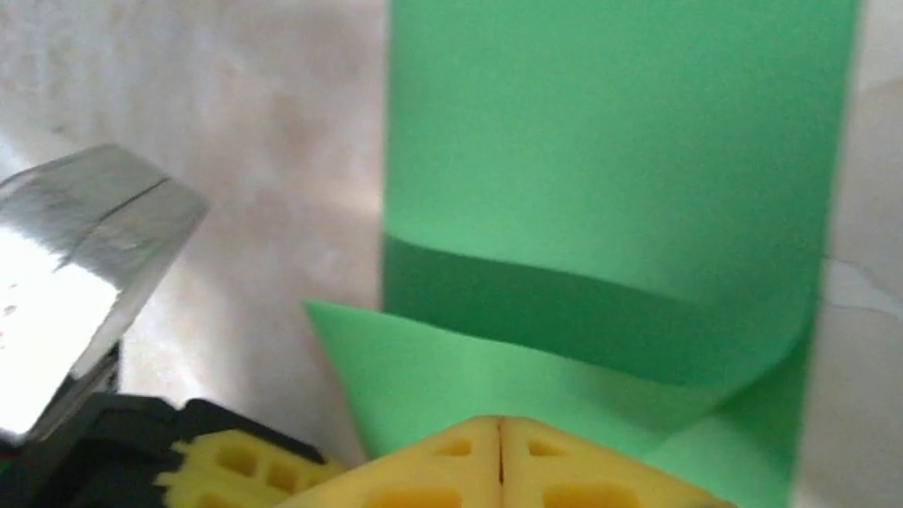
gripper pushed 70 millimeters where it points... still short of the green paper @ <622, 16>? No
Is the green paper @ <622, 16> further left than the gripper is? No
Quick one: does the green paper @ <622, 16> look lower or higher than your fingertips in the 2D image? Higher
